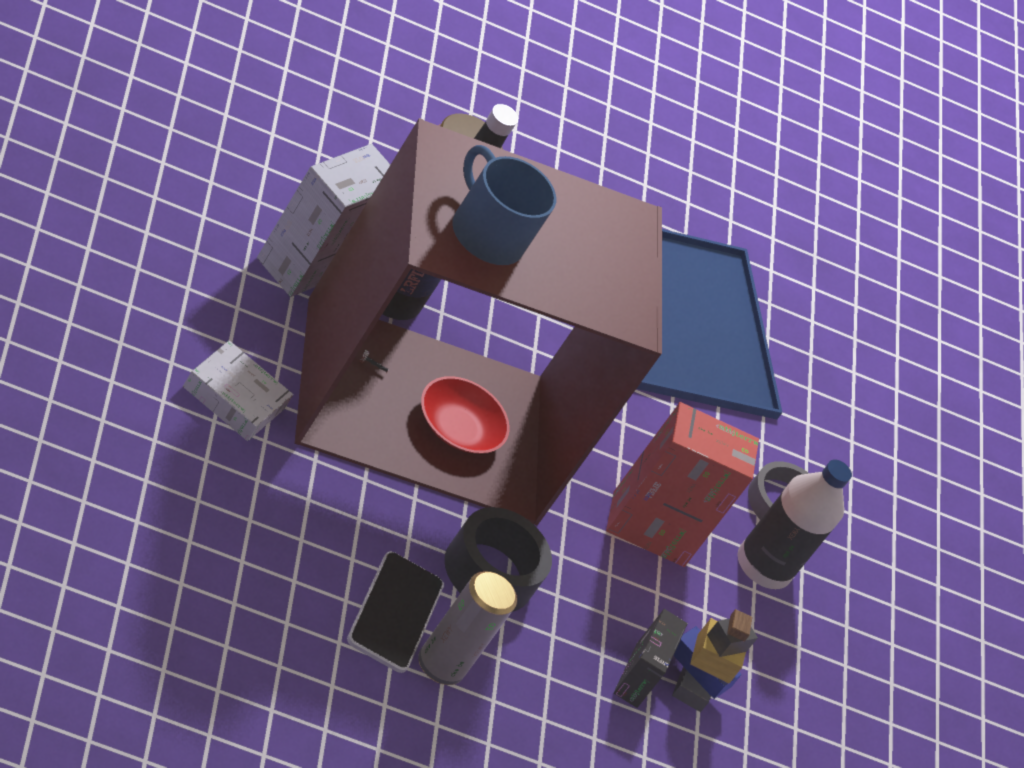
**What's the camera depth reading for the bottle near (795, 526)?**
The depth of the bottle near (795, 526) is 4.04 meters.

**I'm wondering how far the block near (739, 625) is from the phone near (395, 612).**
The block near (739, 625) lies at a distance from the phone near (395, 612) of about 0.36 meters.

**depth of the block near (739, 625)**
In camera coordinates, the block near (739, 625) has a depth of 3.88 meters.

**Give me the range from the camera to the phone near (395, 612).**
The distance from the camera to the phone near (395, 612) is 3.83 meters.

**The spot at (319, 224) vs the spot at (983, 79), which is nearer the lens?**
The nearer to the camera, of the spot at (319, 224) and the spot at (983, 79), is the spot at (319, 224).

